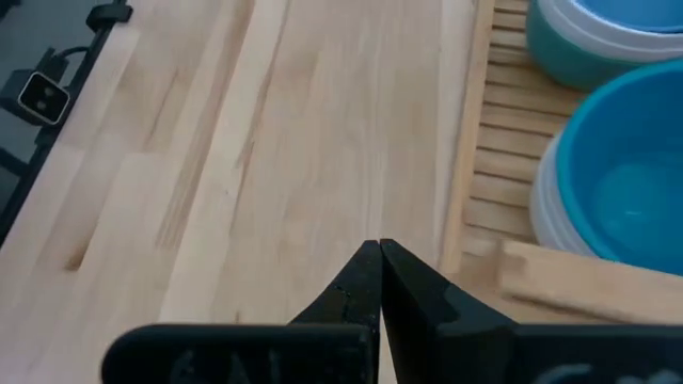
Tell me how far into the scene the point at <653, 197> sits, measured from the camera. 268 mm
Compared with the point at <64, 368>, is the point at <93, 97> farther from the camera? yep
Tell me the distance between the camera and the point at <551, 352>. 35 mm
Need depth of the point at <406, 266> from the camera. 84 mm
Which sits in front relative to the camera, the point at <156, 32> or the point at <272, 360>? the point at <272, 360>
what is distance between the point at <406, 266> and the point at <653, 197> 294 mm
What's the distance between the point at <93, 97> and the point at <551, 352>? 510 mm
